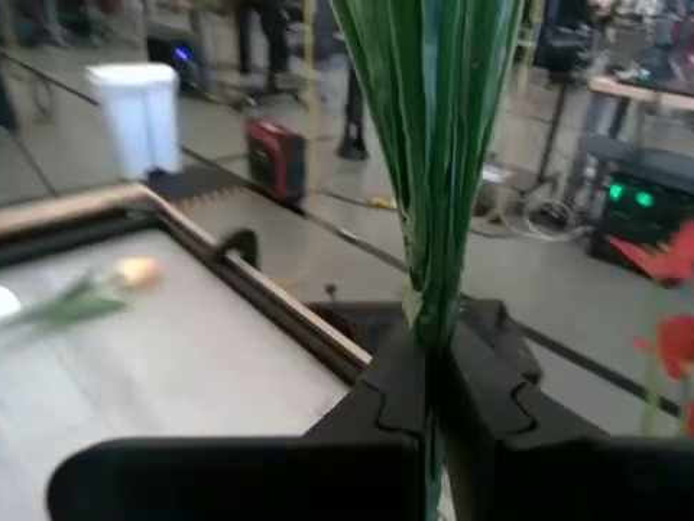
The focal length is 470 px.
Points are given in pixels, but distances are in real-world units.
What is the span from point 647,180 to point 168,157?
2.877 meters

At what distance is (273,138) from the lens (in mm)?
2735

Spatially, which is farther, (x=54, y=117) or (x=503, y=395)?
(x=54, y=117)

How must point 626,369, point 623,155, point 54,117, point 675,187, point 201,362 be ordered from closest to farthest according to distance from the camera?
point 201,362 < point 626,369 < point 675,187 < point 623,155 < point 54,117

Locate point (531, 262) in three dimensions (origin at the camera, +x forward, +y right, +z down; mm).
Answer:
(2458, 1004, 12)

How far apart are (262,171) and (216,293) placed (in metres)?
2.486

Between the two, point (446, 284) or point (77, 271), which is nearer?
point (446, 284)

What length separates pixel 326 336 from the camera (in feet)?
1.605

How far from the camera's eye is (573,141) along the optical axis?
282.7 centimetres

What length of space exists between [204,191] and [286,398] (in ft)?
8.932

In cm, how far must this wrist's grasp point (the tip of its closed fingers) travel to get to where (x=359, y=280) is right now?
209.8

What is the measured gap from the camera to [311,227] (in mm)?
2630

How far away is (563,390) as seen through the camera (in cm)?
169.9

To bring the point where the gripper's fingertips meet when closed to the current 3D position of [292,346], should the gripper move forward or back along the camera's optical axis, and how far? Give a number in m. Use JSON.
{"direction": "forward", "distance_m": 0.380}

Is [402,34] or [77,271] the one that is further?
[77,271]

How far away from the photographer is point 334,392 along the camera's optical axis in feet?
1.429

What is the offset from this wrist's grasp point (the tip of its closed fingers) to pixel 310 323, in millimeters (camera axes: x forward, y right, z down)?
(397, -58, 49)

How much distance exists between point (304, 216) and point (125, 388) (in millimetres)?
2348

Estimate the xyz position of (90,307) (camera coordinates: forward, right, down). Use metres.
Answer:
(0.516, -0.271, 0.050)

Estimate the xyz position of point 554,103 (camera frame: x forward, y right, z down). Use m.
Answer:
(2.891, 1.336, -1.009)

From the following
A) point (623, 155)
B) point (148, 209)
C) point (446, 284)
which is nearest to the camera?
point (446, 284)

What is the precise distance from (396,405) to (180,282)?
0.549 m

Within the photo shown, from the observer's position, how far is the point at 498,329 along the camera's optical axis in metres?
0.967

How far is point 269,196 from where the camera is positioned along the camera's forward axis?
2952 mm

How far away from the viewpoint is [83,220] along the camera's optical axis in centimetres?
67.2

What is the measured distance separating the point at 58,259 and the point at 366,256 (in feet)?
6.073

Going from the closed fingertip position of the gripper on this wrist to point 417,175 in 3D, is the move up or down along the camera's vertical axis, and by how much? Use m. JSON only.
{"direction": "up", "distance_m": 0.034}
